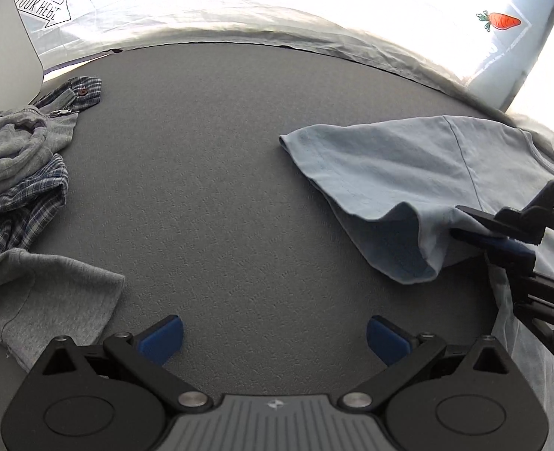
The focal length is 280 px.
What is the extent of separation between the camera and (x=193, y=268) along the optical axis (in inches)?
6.40

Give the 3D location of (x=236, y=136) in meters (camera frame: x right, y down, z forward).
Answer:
(-0.034, -0.076, 0.228)

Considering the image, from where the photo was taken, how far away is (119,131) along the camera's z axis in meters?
0.231

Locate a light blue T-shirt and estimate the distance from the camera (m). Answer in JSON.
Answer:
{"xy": [395, 174], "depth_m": 0.212}

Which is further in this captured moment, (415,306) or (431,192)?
(431,192)

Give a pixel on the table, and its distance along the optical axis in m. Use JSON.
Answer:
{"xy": [208, 189], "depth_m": 0.195}

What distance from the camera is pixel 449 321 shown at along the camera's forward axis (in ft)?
0.504

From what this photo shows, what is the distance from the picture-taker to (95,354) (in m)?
0.074

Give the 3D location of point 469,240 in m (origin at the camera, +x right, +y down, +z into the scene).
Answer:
(0.114, 0.006, 0.137)

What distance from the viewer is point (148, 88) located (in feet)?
0.906

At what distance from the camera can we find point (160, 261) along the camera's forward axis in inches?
6.44

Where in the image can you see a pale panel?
(3, 55)

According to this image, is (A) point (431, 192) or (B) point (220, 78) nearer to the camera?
(A) point (431, 192)

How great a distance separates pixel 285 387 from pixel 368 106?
10.90 inches

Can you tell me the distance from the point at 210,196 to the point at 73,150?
0.168 m

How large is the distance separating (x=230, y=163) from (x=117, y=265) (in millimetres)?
111

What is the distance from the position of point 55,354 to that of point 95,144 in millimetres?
224

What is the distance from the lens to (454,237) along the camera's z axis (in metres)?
0.144

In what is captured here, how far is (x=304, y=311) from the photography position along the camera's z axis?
0.153m

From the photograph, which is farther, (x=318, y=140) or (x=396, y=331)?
(x=318, y=140)
